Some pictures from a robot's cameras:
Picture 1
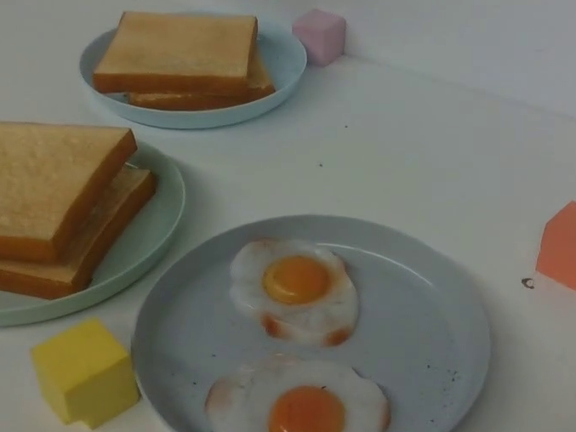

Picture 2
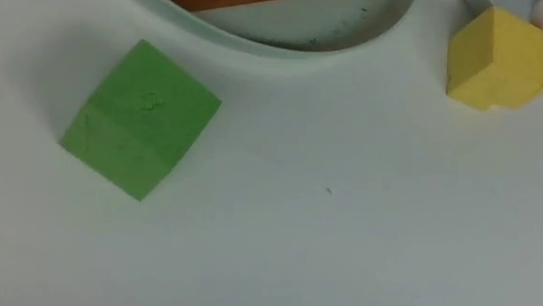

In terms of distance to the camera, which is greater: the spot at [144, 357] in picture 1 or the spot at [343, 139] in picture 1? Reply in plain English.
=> The farther one is the spot at [343, 139] in picture 1.
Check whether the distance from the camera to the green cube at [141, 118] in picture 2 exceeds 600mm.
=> No
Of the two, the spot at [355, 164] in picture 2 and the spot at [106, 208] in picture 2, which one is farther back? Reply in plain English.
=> That's the spot at [355, 164] in picture 2.
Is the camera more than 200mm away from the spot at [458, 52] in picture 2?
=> Yes
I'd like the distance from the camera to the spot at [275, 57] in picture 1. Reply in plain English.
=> I'd estimate 687mm.
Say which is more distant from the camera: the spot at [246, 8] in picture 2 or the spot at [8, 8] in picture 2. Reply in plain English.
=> I'd go with the spot at [246, 8] in picture 2.
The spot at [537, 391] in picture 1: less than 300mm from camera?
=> No
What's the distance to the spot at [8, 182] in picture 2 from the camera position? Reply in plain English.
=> 297mm, roughly.
